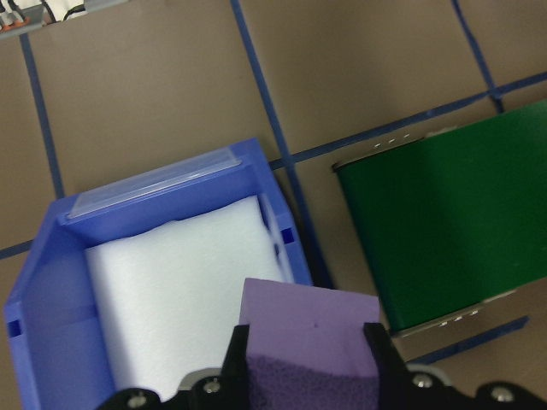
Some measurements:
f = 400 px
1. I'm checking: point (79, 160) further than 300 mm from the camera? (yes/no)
yes
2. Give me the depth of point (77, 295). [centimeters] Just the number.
33.8
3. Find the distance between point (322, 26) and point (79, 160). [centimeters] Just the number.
30.4
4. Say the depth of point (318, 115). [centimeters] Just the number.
42.8
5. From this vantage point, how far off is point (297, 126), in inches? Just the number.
16.8
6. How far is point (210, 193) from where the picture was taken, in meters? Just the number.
0.366
